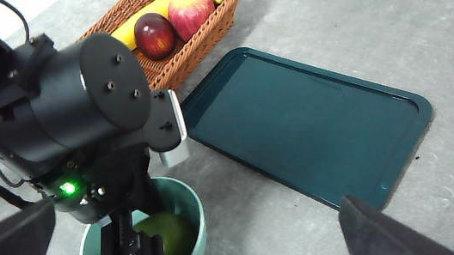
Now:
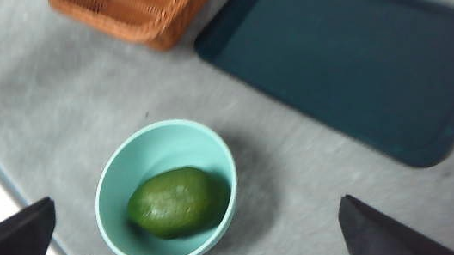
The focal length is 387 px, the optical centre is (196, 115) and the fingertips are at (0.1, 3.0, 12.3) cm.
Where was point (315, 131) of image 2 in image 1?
[275, 190]
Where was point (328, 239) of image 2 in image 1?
out of view
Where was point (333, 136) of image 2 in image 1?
[291, 194]
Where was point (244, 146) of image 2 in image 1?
[216, 204]
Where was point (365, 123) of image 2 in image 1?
[316, 181]
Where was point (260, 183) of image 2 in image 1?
[230, 238]
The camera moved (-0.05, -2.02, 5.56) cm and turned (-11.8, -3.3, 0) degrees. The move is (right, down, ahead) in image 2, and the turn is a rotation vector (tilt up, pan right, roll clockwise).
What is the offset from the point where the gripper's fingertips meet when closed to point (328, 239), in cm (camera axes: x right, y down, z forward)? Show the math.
Match in image 1: out of view, so can't triangulate
Estimated depth ≈ 30.1 cm
Right of the camera = (x − centre x) × depth ÷ focal length = (328 − 196) × 30.1 ÷ 387 = 10.3 cm
Down from the camera = (y − centre y) × depth ÷ focal length = (239 − 115) × 30.1 ÷ 387 = 9.6 cm
From the fingertips = (right, down, depth) − fingertips = (10.3, 9.6, 30.1) − (0.1, 3.0, 12.3) = (10.2, 6.6, 17.8) cm
Would closing now pinch that exact spot? no
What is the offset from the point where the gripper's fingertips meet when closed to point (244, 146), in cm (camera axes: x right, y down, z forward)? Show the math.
Match in image 1: (216, 204)
Lens distortion: small
Without the rotation = (216, 204) rotated by (11.8, 3.3, 0) degrees = (238, 123)
Parallax in y = 123 − 146 = -23 px
Pixels from centre = 123 − 115 = 8 px
Depth = (focal length × move down − pixels from centre × move ahead) ÷ parallax = (387 × (-2.02) − 8 × 5.56) ÷ (-23) = (-781.74 − 44.48) ÷ (-23) = -826.22 ÷ (-23) = 35.9 cm
Right of the camera = (x − centre x) × depth ÷ focal length = (244 − 196) × 35.9 ÷ 387 = 4.5 cm
Down from the camera = (y − centre y) × depth ÷ focal length = (146 − 115) × 35.9 ÷ 387 = 2.9 cm
From the fingertips = (right, down, depth) − fingertips = (4.5, 2.9, 35.9) − (0.1, 3.0, 12.3) = (4.4, -0.1, 23.6) cm
Would closing now pinch that exact spot? no
